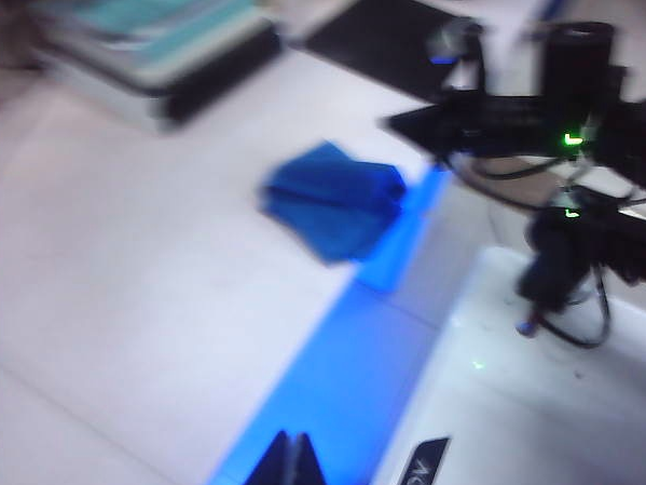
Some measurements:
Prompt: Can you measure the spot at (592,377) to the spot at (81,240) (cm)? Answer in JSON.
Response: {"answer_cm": 57.3}

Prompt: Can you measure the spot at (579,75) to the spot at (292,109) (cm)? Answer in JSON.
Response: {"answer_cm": 44.3}

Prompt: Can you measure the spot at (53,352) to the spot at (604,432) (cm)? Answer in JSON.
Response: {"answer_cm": 53.4}

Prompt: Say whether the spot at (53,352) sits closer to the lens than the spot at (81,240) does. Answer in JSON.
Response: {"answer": true}

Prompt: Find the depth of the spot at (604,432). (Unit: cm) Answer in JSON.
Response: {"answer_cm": 47.0}

